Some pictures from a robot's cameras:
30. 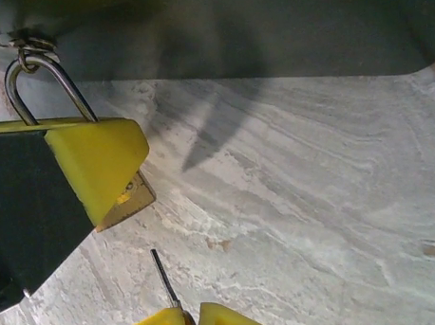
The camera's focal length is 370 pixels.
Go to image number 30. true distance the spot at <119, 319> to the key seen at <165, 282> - 5 centimetres
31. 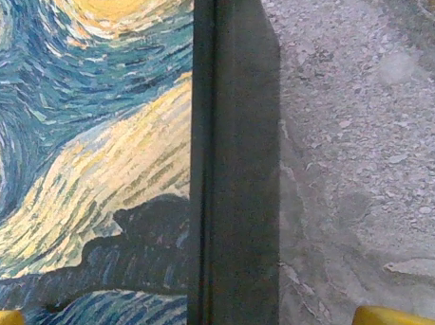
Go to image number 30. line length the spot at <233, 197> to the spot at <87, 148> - 6 centimetres
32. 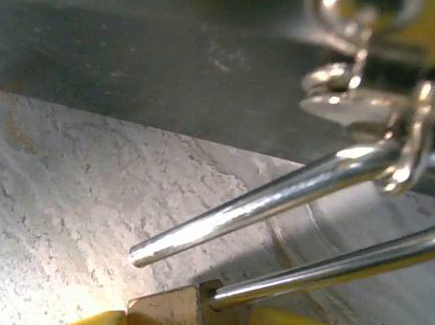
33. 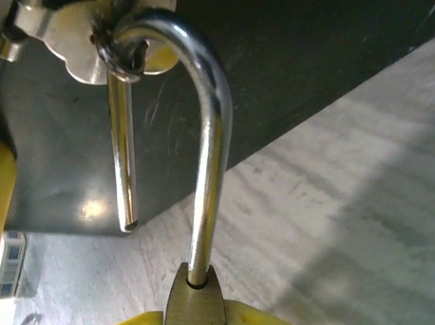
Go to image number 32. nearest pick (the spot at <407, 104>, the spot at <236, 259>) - the spot at <407, 104>
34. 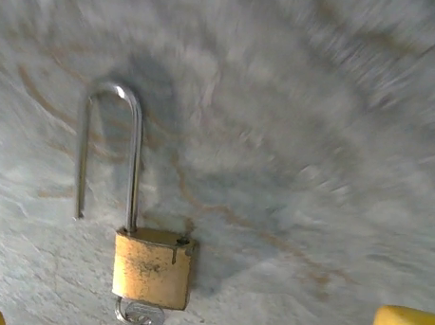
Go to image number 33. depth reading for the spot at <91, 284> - 19 centimetres
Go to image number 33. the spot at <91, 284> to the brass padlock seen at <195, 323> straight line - 13 centimetres
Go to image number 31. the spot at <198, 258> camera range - 8 centimetres
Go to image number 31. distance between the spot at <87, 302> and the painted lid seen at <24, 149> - 5 centimetres
